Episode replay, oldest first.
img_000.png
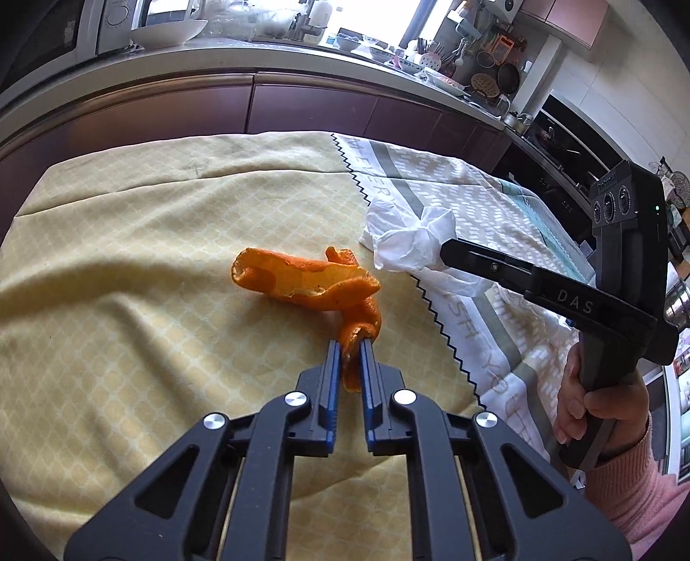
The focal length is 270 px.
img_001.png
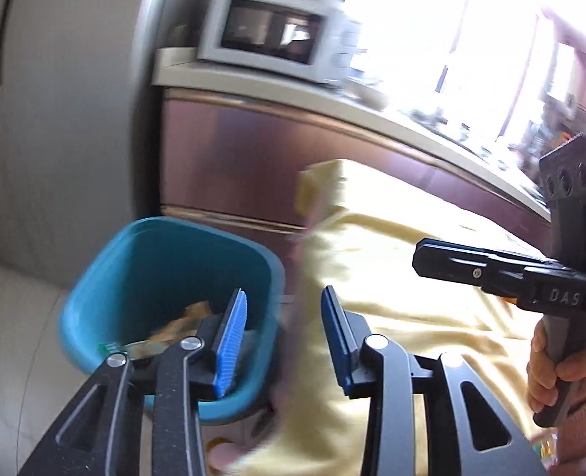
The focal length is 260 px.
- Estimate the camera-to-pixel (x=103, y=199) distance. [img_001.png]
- Around 48.4cm.
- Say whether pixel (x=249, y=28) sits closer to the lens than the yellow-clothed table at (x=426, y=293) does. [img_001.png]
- No.
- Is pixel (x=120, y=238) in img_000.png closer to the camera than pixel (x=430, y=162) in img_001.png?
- Yes.
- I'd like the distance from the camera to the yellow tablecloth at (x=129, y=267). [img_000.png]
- Around 11.4cm.
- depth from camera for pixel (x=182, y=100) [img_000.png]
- Around 30.6cm.
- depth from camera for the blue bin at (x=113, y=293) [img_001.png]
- Around 23.6cm.
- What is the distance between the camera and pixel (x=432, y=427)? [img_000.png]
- Around 6.3cm.
